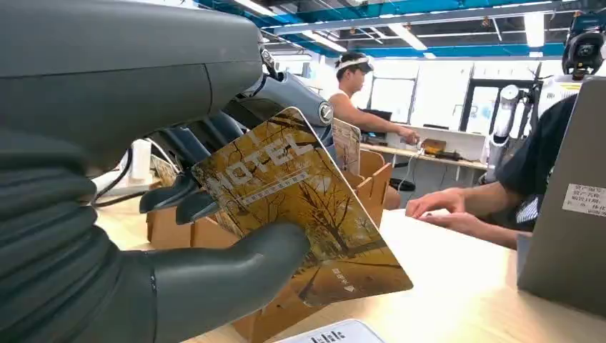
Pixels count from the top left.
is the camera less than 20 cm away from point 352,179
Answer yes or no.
no
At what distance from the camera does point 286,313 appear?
The camera is 23 cm from point 286,313.
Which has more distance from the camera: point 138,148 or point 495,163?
The more distant is point 495,163.
